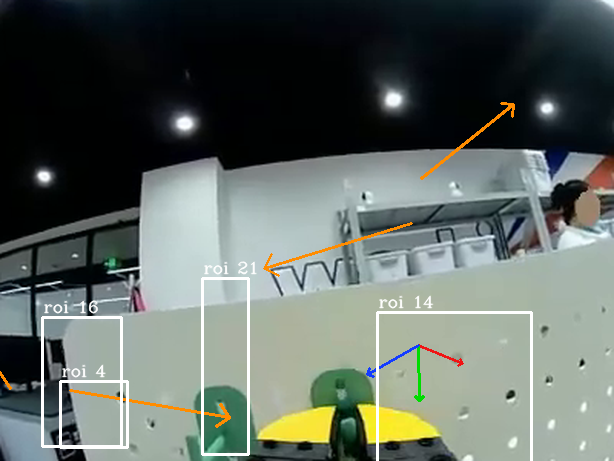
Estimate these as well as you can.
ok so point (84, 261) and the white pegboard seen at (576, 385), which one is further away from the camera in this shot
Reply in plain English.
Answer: My answer is point (84, 261).
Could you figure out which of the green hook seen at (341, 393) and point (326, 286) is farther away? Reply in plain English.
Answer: The farther one is point (326, 286).
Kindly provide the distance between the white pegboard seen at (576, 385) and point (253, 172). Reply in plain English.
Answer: About 2.96 m, straight-line.
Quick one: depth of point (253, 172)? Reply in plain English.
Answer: Depth: 2.93 m.
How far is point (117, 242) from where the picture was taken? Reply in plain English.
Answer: About 3.25 m.
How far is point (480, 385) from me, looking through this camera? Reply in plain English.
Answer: That's 0.12 m.
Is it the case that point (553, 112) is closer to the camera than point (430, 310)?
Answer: No.
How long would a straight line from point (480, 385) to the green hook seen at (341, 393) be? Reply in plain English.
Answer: I get 0.06 m.
